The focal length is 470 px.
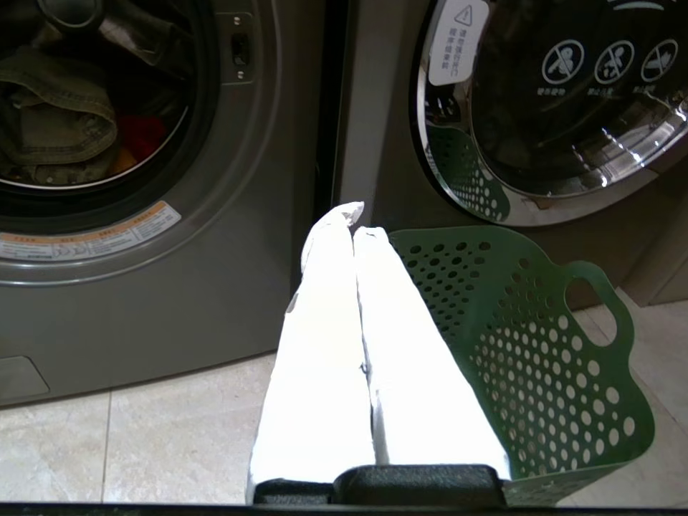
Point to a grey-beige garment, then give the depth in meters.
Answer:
(43, 115), 0.635 meters

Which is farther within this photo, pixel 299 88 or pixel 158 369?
pixel 158 369

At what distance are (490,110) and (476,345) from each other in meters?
0.441

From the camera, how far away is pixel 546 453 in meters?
0.692

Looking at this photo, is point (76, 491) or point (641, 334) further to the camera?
point (641, 334)

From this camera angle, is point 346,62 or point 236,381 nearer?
point 346,62

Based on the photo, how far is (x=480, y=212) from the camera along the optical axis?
0.721m

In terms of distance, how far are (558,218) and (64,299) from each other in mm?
764

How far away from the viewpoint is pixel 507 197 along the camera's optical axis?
712mm

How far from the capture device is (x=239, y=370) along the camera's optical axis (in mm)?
858

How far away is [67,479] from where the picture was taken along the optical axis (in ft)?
2.249

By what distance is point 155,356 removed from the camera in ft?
2.511

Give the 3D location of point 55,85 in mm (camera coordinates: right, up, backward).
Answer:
(-396, 236, -603)

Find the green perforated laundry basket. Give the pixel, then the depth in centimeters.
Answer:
[531,345], 73.6 centimeters

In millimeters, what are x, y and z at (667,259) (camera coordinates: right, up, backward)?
(661, -4, -1000)

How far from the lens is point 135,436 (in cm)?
74.6

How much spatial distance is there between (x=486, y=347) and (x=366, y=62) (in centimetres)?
54.1

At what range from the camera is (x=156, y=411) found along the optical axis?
78.3 centimetres

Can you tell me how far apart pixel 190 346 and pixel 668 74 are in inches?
32.28
